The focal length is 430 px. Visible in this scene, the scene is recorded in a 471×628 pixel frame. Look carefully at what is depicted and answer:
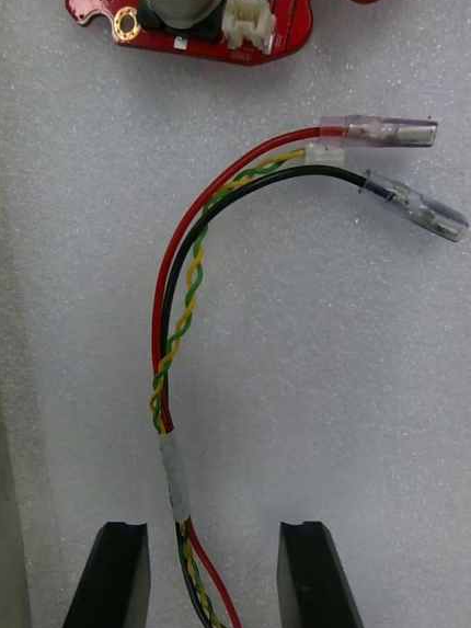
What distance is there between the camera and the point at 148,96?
0.308ft

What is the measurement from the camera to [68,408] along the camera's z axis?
0.11m

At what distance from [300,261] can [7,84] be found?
7.7cm

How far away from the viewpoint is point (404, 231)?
9.7cm

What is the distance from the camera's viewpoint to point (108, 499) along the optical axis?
0.366 feet

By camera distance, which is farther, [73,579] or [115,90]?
[73,579]

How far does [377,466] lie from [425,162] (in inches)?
2.81

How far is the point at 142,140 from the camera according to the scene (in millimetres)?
96

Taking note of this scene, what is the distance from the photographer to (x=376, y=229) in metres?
0.10

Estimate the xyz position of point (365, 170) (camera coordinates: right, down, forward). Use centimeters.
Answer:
(2.8, -3.1, 9.4)

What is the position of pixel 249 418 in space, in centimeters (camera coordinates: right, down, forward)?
(0.3, 2.6, 10.6)

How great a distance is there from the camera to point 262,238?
98 mm

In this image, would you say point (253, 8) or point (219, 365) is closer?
point (253, 8)

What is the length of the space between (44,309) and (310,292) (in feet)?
0.21

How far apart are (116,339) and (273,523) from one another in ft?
0.20

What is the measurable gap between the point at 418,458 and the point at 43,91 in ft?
0.40

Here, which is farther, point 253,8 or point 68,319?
point 68,319

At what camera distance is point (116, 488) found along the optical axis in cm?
11.1

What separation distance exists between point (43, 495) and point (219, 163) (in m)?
0.10

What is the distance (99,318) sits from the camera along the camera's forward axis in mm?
103

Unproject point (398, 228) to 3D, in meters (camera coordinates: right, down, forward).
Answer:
(0.036, -0.019, 0.097)
